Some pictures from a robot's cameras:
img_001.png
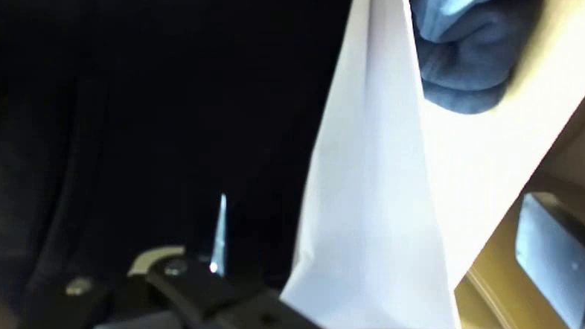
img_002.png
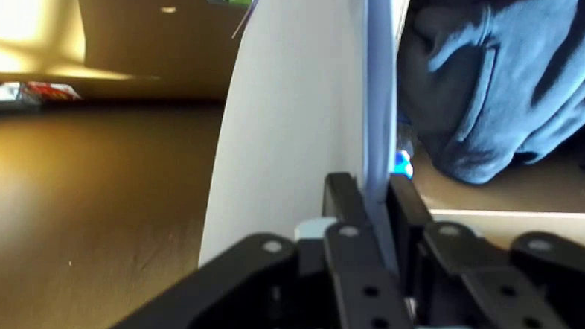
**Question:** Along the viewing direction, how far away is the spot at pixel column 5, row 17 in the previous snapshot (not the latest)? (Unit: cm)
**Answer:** 23.3cm

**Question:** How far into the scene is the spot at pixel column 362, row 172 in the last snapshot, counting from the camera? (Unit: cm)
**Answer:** 16.2cm

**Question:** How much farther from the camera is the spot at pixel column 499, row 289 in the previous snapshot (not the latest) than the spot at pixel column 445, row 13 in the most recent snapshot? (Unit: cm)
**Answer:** 10.6cm

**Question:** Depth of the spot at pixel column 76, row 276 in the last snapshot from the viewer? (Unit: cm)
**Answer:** 54.2cm

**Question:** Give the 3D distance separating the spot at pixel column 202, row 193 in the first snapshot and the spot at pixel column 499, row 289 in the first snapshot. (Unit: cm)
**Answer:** 50.4cm

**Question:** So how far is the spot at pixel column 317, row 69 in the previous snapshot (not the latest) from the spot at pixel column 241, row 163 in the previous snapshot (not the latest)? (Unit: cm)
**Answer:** 6.8cm

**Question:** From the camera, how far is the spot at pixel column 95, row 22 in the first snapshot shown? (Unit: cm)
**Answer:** 24.3cm

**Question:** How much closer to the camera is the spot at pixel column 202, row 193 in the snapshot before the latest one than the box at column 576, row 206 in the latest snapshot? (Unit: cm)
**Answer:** 37.6cm

